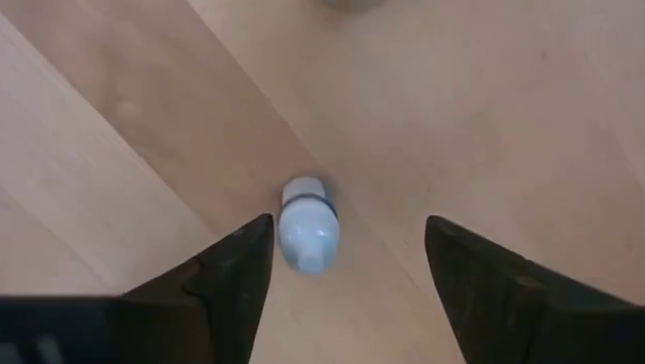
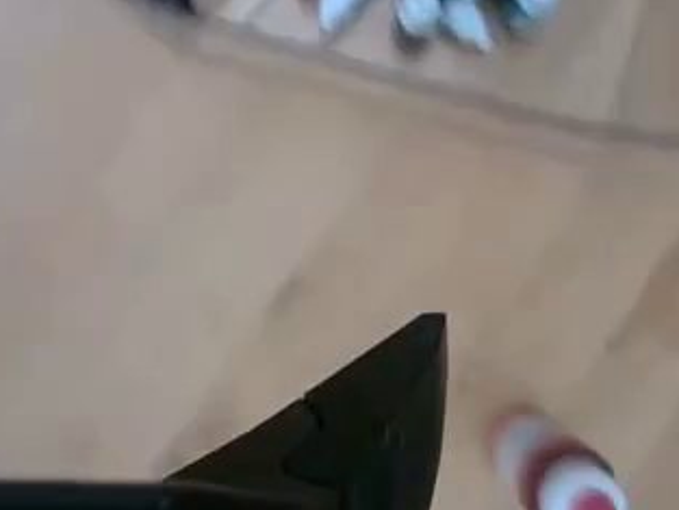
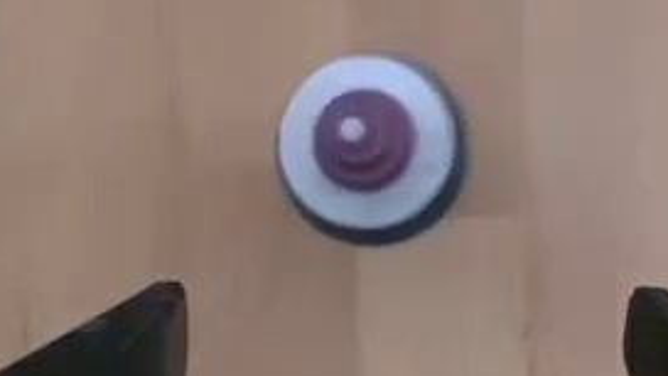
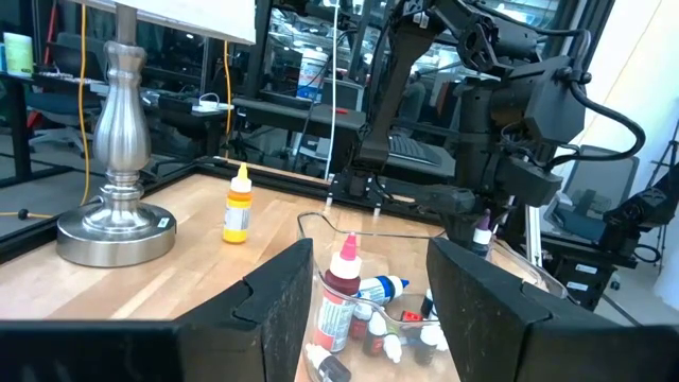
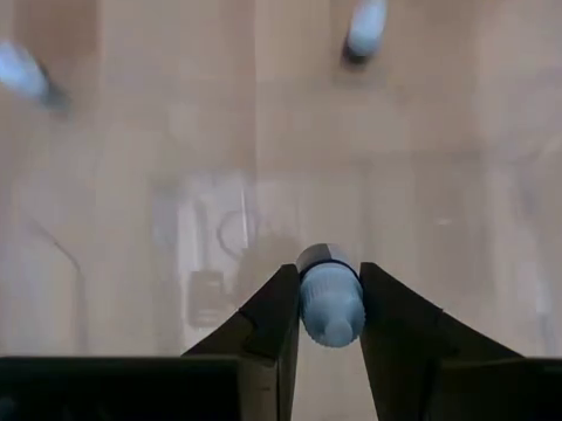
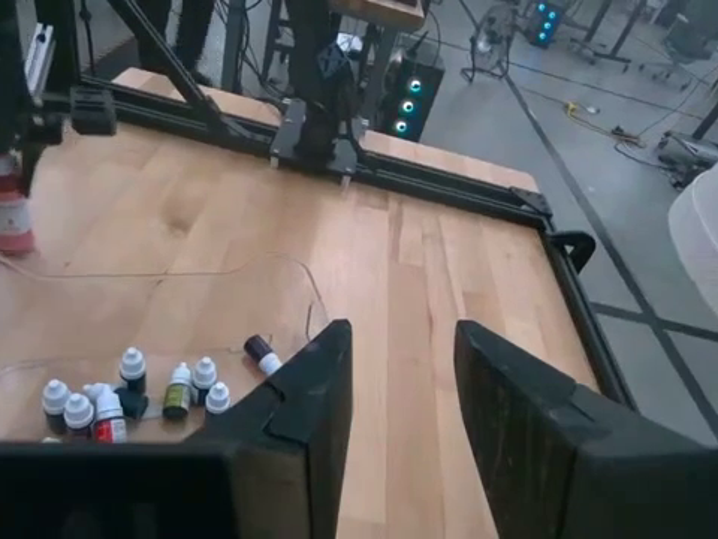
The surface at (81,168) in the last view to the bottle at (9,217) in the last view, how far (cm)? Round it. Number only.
19
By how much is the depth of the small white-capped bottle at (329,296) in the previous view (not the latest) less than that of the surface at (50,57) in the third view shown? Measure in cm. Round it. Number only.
14
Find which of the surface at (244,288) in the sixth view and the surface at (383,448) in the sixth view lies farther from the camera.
surface at (244,288) in the sixth view
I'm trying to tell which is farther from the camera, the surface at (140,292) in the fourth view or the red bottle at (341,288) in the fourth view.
surface at (140,292) in the fourth view
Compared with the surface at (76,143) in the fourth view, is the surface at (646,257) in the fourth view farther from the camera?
yes
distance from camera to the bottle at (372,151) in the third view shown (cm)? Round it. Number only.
11
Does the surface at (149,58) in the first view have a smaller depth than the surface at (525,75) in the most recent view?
yes
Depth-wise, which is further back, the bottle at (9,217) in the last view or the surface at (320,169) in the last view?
surface at (320,169) in the last view
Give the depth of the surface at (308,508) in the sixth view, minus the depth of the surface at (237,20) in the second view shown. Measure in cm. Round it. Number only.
-25
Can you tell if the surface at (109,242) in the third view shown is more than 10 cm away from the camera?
yes
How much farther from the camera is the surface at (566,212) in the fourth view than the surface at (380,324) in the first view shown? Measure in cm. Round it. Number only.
293
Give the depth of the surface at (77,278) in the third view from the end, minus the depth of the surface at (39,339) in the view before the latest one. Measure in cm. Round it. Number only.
16
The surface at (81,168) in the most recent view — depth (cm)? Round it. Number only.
59
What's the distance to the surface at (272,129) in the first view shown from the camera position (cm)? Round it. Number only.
12
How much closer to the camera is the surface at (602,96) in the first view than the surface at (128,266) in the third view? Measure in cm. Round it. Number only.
10
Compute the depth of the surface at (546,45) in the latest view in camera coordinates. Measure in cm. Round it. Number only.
536
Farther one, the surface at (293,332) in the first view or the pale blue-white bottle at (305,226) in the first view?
surface at (293,332) in the first view
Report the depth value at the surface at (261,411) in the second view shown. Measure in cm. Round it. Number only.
7
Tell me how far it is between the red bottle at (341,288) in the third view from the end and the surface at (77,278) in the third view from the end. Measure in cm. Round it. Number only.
29
